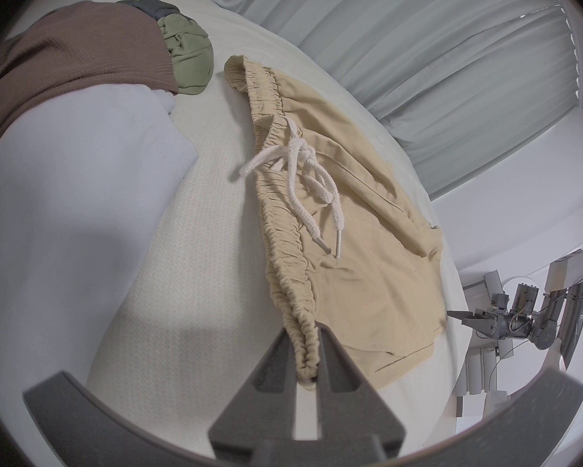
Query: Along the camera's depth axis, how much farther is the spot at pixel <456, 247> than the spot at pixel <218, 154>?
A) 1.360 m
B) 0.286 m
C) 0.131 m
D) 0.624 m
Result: A) 1.360 m
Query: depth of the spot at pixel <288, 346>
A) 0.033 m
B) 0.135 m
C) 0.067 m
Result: C) 0.067 m
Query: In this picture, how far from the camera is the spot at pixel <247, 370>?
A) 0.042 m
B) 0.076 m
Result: B) 0.076 m
